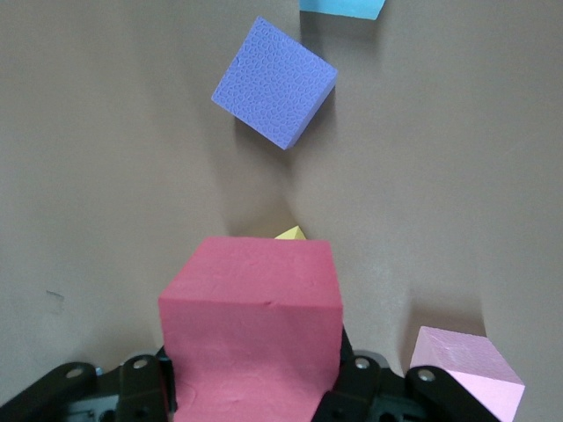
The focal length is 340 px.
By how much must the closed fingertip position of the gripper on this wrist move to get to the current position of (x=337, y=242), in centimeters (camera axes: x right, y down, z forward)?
(5.7, -3.8, 13.6)

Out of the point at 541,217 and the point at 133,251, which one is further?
the point at 133,251

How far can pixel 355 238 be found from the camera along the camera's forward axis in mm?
298

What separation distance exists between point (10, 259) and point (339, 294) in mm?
378

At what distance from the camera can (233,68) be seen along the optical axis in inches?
8.65

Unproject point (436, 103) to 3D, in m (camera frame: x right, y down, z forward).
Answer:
(0.119, -0.087, 0.265)

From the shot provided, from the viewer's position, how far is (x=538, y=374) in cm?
30.6

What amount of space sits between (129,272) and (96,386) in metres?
0.243

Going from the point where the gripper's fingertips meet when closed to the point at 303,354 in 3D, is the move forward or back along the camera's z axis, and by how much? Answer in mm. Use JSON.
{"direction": "back", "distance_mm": 52}

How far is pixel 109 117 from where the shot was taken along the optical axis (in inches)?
11.76

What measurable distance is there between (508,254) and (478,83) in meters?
0.143

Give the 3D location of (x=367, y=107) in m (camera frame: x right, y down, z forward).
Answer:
(0.066, -0.086, 0.272)

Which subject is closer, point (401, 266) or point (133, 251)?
point (401, 266)

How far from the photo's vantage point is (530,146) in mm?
264

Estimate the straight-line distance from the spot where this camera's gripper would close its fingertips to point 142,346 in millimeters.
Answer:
243

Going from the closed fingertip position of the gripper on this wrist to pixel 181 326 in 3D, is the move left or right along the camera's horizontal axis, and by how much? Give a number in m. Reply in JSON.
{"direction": "left", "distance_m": 0.024}

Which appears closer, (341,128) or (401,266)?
(341,128)

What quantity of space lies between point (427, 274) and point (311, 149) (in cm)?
14.9

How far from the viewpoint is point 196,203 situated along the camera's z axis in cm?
30.7

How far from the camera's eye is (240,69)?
219mm

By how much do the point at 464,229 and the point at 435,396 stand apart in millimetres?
221

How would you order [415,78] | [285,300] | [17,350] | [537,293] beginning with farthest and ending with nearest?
[17,350]
[537,293]
[415,78]
[285,300]

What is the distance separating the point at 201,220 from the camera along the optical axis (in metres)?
0.311

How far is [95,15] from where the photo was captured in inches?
11.05

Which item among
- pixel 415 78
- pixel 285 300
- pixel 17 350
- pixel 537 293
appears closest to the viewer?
pixel 285 300

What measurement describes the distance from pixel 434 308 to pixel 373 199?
0.114m

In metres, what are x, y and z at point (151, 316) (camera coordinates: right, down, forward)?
(-0.133, 0.102, 0.340)
